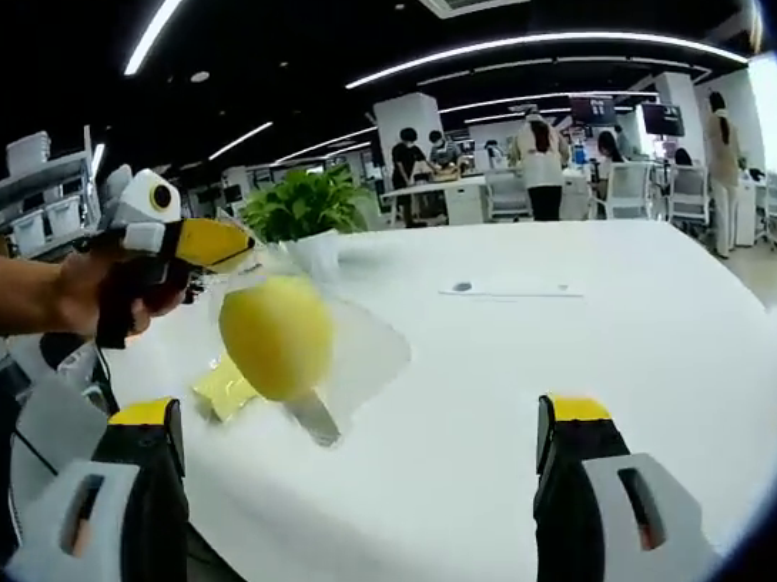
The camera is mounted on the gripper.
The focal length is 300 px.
(1) Please report the distance between the lens and the flat yellow block at <225, 392>. Measure in m. No need to be exact. Answer in JSON.
Solution: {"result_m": 0.35}
(2) Please report the distance between the lens and the green plant at <307, 204>. Measure in m. No need to be exact. Answer in JSON.
Solution: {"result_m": 0.78}
(3) Taking depth into account, what's the distance between the green plant at <307, 204> and the flat yellow block at <225, 392> in m? No need to be exact. Answer in JSON.
Solution: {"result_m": 0.55}
(4) Is the green plant at <307, 204> small enough across to fit a 0.08 metres opening? Answer in JSON.
Solution: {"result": false}
